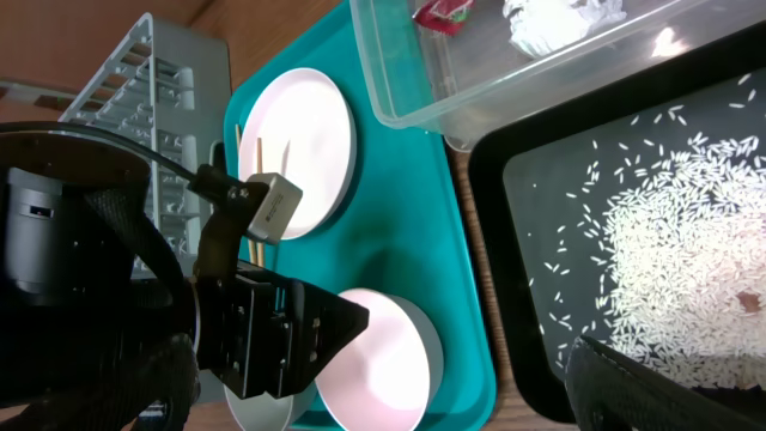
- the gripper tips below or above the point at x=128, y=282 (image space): Below
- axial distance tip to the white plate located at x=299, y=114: 37.1 centimeters
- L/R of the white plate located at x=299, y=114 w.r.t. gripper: Left
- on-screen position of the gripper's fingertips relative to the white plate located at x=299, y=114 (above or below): Below
